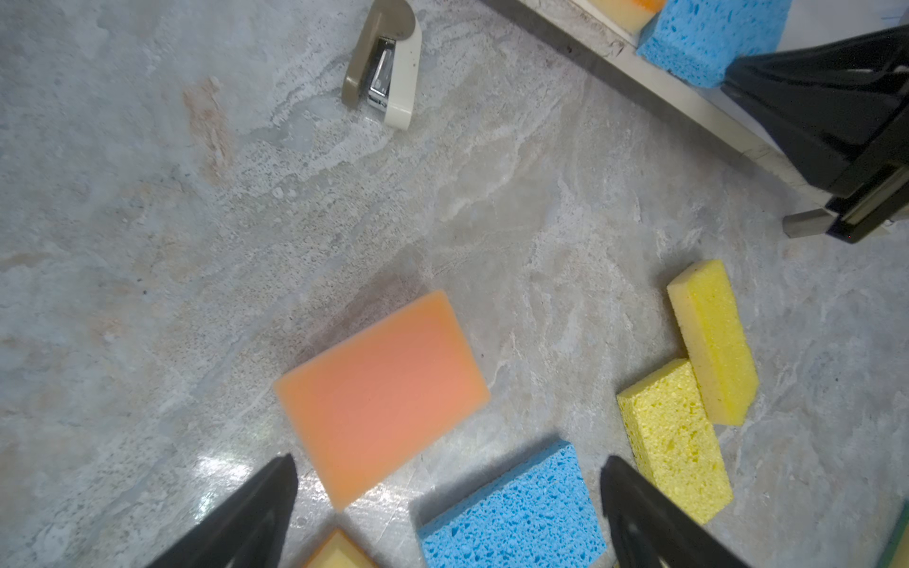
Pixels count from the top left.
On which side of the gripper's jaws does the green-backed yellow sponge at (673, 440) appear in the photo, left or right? Right
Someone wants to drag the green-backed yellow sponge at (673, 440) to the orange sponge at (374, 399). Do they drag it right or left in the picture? Left
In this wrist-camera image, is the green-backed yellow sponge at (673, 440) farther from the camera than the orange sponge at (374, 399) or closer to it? Farther
